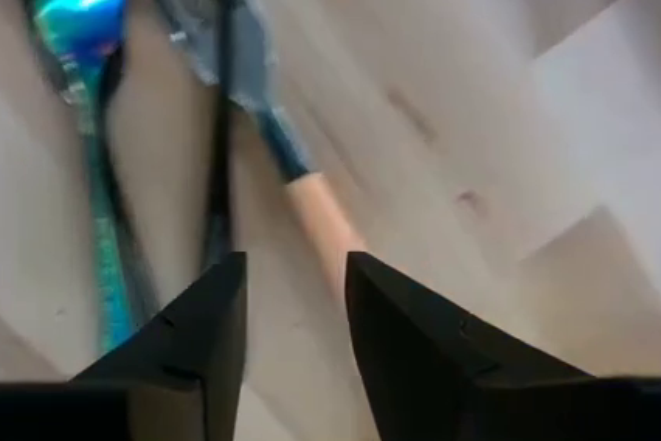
**Question:** The teal fork near [90, 149], relative to the gripper: left side or right side?
**Answer:** Left for the teal fork near [90, 149].

**Question:** How far forward until the jaws are level with the orange fork near [300, 196]? A rough figure will do.
**Answer:** Looks like 2 inches.

**Question:** Which direction, up or down in its own view, must the hand go to point right at the teal fork near [90, 149]?
**Answer:** Up, toward the teal fork near [90, 149].

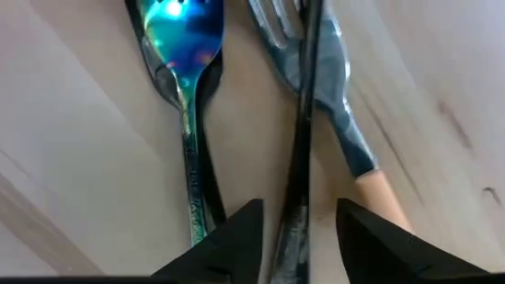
**Question:** The blue spoon near [184, 55], relative to the gripper: left side or right side?
**Answer:** Left for the blue spoon near [184, 55].

**Question:** Which direction, up or down in its own view, must the hand go to point right at the dark fork near [301, 138]?
**Answer:** Up, toward the dark fork near [301, 138].

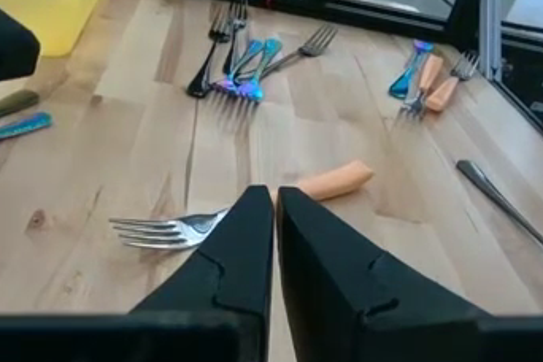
**Question:** The orange-handled fork near [327, 180], relative to the gripper: left side or right side?
**Answer:** Right for the orange-handled fork near [327, 180].

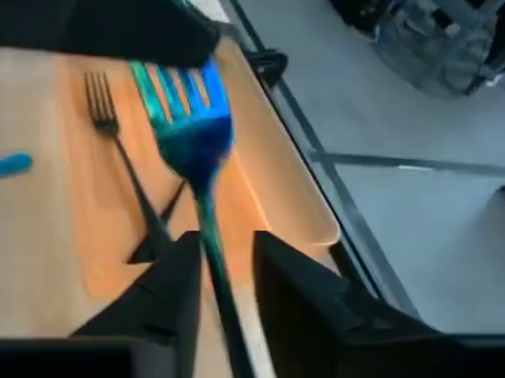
**Question:** The blue-teal fork near [189, 127], relative to the gripper: left side or right side?
**Answer:** Left for the blue-teal fork near [189, 127].

